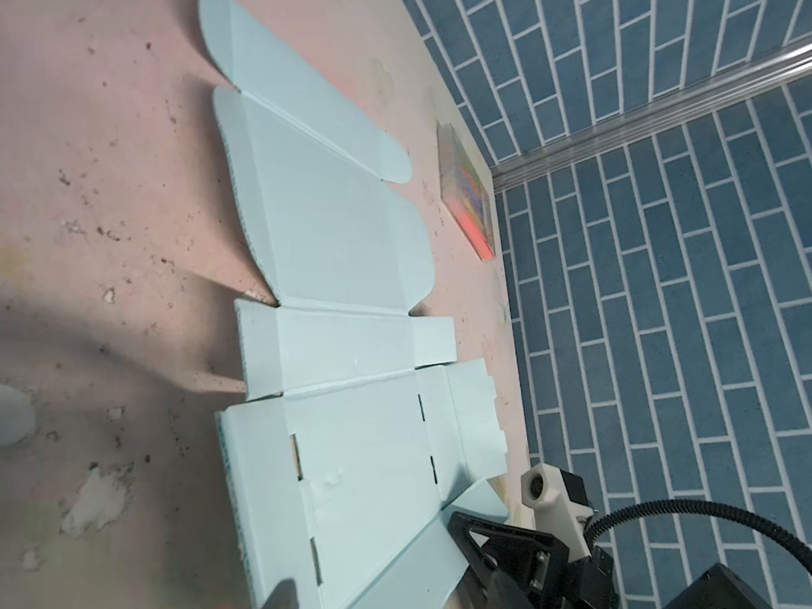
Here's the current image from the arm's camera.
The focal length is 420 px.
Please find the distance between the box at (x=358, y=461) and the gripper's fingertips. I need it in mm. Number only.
143

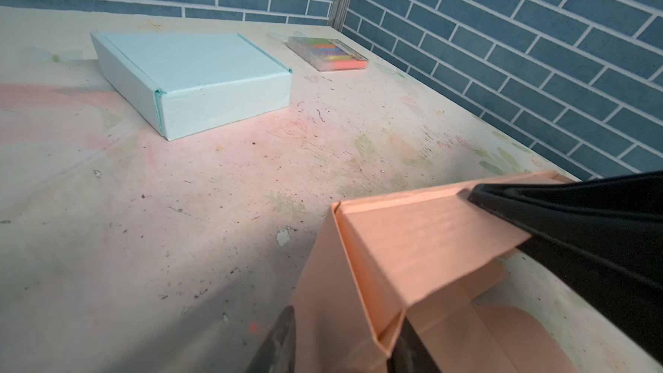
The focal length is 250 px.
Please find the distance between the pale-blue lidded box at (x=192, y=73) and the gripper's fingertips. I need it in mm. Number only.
234

